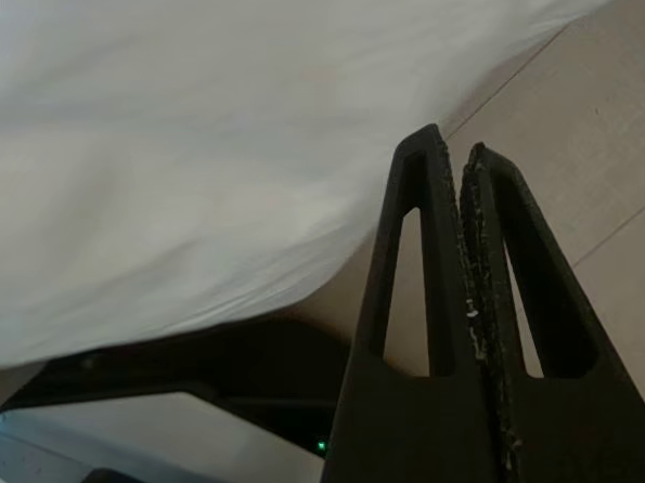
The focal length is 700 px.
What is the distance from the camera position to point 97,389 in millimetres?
637

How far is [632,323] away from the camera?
789 millimetres

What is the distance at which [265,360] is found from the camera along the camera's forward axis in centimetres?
71.6

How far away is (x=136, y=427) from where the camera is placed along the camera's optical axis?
0.629 meters

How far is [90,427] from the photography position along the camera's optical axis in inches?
24.89

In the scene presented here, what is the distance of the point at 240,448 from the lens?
627 millimetres

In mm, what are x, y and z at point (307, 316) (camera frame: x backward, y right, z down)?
(-817, -14, 86)

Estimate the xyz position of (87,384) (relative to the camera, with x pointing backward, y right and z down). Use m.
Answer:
(-0.648, -0.204, 0.125)

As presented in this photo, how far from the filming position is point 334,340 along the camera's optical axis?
0.793 metres

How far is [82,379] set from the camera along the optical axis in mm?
657

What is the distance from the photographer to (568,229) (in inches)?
29.58
